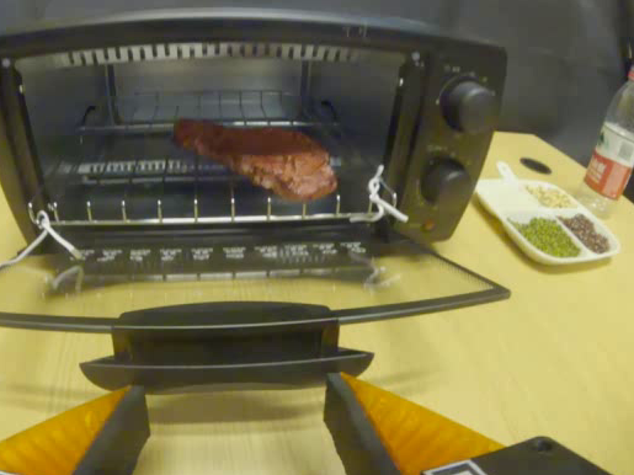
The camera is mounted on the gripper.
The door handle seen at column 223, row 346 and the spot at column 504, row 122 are 30.4 inches apart.
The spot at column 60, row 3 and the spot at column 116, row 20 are 16.0 inches apart.
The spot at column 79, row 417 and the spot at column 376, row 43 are 10.3 inches apart.
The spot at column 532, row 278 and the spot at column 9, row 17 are 30.4 inches apart.
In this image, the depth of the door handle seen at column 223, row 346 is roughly 5.9 inches.
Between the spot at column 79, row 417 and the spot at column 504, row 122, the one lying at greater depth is the spot at column 504, row 122.
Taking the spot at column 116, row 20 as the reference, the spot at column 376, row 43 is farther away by 2.0 inches.
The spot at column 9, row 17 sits 13.9 inches from the camera.
